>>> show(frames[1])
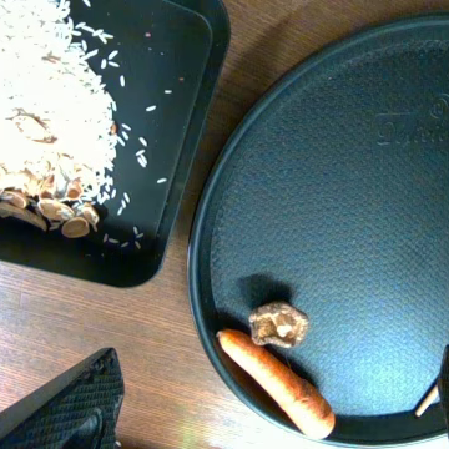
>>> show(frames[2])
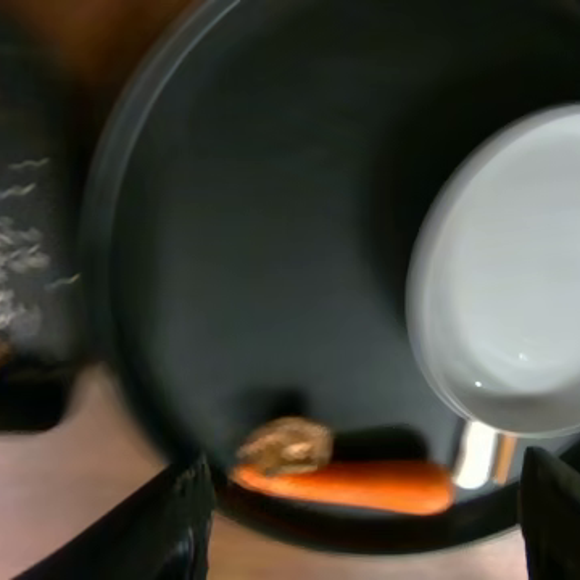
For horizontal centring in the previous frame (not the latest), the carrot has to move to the left.
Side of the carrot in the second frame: right.
